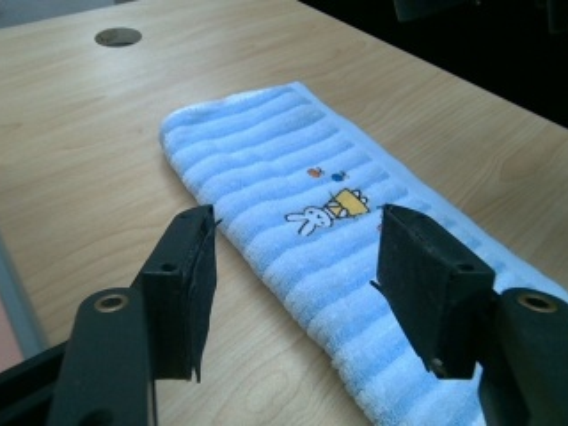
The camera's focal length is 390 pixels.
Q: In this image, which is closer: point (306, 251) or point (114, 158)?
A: Point (306, 251).
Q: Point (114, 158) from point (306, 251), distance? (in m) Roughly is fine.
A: Around 0.16 m.
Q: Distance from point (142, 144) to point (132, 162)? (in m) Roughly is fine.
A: Around 0.02 m.
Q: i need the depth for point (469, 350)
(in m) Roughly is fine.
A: Around 0.08 m.
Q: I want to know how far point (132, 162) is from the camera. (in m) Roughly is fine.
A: Around 0.28 m.
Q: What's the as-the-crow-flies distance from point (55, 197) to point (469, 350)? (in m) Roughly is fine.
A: Around 0.26 m.
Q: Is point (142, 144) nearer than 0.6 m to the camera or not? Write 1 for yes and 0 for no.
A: 1
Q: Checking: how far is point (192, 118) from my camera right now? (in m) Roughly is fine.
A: Around 0.28 m.
